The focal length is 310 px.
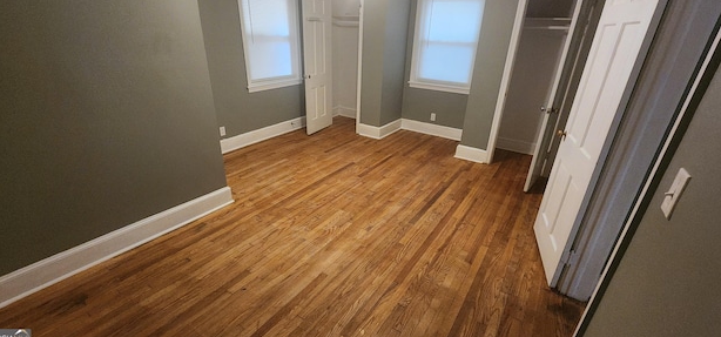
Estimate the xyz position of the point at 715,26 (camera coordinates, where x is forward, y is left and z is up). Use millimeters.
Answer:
(1158, -1312, 525)

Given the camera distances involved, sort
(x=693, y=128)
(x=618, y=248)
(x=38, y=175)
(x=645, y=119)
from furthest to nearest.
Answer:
(x=38, y=175) > (x=645, y=119) > (x=618, y=248) > (x=693, y=128)

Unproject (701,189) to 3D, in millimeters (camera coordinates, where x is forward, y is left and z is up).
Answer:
(741, -811, -51)

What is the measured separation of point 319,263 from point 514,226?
64.7 inches

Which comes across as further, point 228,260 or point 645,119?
point 228,260

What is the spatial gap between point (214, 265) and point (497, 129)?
3134mm

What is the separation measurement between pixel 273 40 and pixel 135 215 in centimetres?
277

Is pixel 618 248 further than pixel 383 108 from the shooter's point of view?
No

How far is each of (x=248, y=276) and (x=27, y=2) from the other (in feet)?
5.87

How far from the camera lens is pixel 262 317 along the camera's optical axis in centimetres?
165

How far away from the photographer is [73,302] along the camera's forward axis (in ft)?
5.51

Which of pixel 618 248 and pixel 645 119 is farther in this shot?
pixel 645 119

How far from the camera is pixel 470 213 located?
107 inches

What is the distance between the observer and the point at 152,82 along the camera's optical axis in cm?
194

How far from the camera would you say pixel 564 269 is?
6.10ft

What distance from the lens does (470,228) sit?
8.20 ft

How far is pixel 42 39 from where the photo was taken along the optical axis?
1.51 metres

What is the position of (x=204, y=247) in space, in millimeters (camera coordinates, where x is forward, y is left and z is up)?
(2159, 1115, -564)

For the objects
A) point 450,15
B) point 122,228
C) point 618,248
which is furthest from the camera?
point 450,15

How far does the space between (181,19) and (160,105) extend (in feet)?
1.89

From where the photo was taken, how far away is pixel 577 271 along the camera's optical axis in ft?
5.91

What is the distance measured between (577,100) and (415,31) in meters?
2.82

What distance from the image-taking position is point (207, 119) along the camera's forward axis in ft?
7.64
